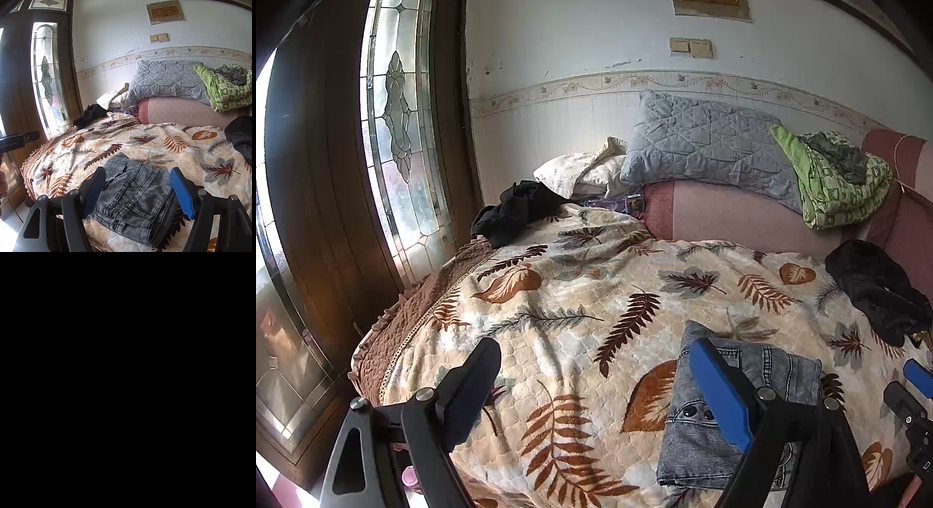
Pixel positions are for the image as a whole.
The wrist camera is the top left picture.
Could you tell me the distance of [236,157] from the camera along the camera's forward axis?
0.290m

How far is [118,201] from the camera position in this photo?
220 mm

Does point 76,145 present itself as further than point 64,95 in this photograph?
No

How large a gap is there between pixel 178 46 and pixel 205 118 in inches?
26.16

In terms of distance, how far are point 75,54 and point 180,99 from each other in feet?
4.561

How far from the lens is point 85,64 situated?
1.333 m

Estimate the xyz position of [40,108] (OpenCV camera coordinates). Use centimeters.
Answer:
(-89.4, -20.4, 99.2)

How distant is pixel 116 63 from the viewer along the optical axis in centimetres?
112.9

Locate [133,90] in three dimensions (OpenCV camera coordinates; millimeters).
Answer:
(51, -257, 844)

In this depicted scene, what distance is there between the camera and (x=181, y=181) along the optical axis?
0.084 meters

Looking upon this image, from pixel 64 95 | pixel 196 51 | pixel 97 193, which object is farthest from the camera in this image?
pixel 64 95

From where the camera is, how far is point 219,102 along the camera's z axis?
19.84 inches

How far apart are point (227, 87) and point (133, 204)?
689 millimetres

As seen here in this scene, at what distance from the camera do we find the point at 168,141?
0.529 metres

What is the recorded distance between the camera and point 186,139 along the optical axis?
505 mm

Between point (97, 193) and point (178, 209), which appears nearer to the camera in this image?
point (97, 193)

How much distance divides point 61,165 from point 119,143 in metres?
0.305
